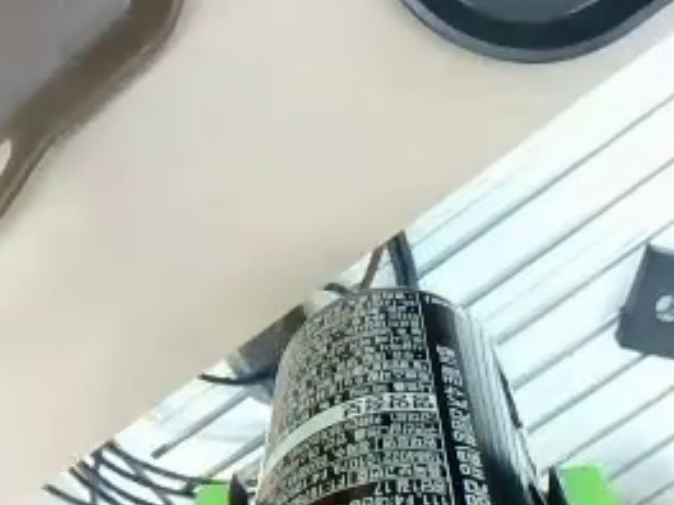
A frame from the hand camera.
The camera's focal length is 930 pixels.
What's the camera depth reading for the surface at [547, 16]?
roughly 326 mm
Would you say the surface at [404, 432] sits under 300 mm away from the camera?
yep
Depth reading at the surface at [642, 139]?
roughly 495 mm
The surface at [220, 49] vs the surface at [624, 225]: is the first one farther from the camera?
nope
